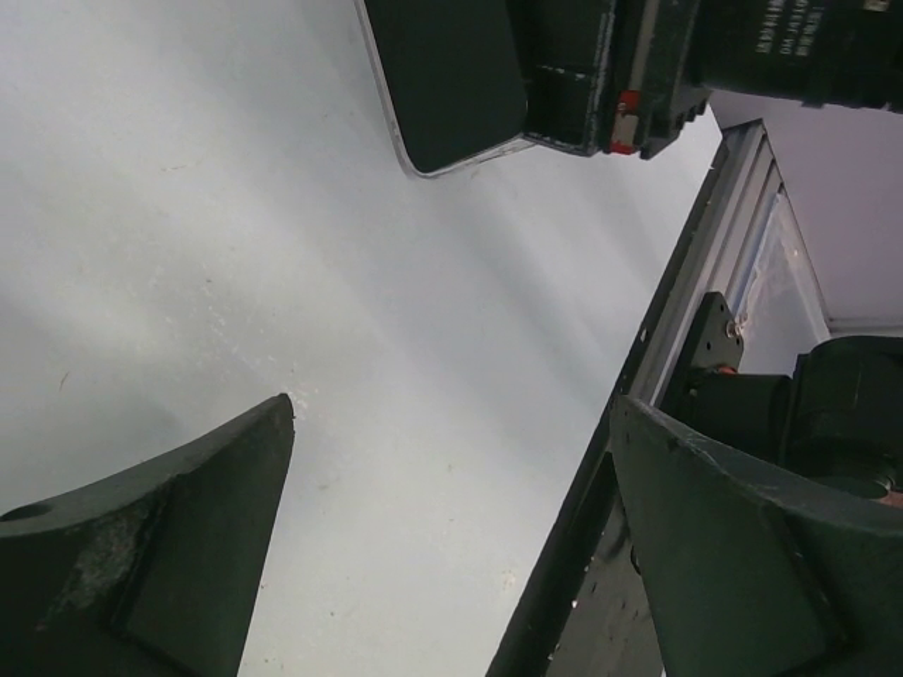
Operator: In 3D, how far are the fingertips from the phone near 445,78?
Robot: The distance from the fingertips to the phone near 445,78 is 134 mm.
